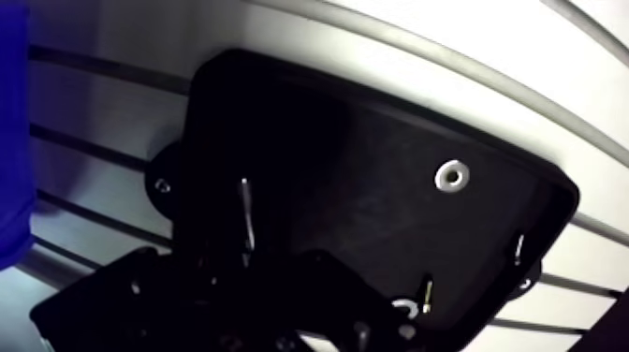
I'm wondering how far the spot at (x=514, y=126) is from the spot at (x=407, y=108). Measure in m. About 0.061 metres.
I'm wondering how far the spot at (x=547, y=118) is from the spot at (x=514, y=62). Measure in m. About 0.037 metres.
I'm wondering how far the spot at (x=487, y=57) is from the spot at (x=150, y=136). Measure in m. About 0.168 metres.
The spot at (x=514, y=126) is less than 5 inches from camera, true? Nope.
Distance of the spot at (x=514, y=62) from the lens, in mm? About 139 millimetres.
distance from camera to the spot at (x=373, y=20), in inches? About 5.6 inches.
